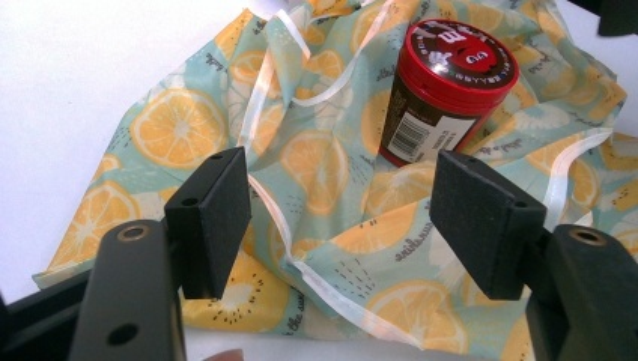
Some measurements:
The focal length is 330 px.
Q: Please tell me the depth of point (224, 257) as seen from the camera. Answer in a sentence.
A: Along the camera's viewing axis, point (224, 257) is 84 mm out.
Q: What distance is point (17, 179) from the camera at? Answer in a sentence.
A: As far as I can tell, point (17, 179) is 179 mm from the camera.
Q: Camera-to-point (447, 71) range? Answer in a sentence.
A: Looking through the camera, point (447, 71) is about 163 mm away.
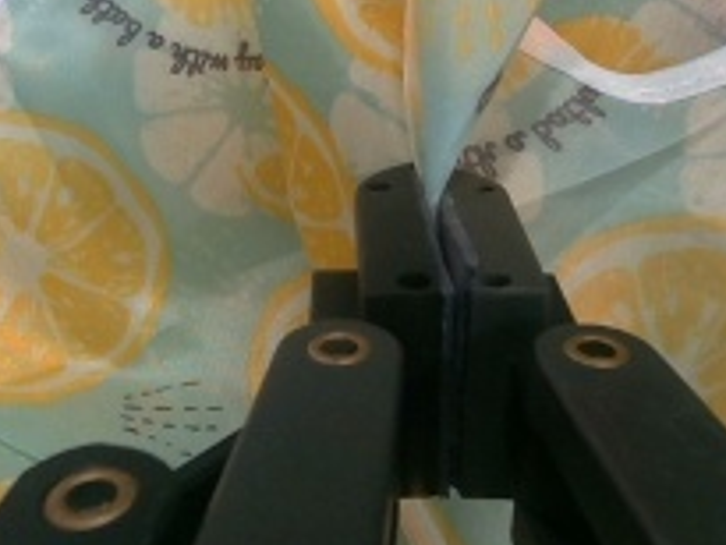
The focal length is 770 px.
Q: Please tell me the depth of point (161, 171) as seen from the camera. Answer in a sentence.
A: Along the camera's viewing axis, point (161, 171) is 133 mm out.
Q: What distance is point (235, 122) from the camera at? Answer in a sentence.
A: As far as I can tell, point (235, 122) is 135 mm from the camera.
Q: Camera-to-point (242, 500) range? Answer in a sentence.
A: Looking through the camera, point (242, 500) is about 59 mm away.
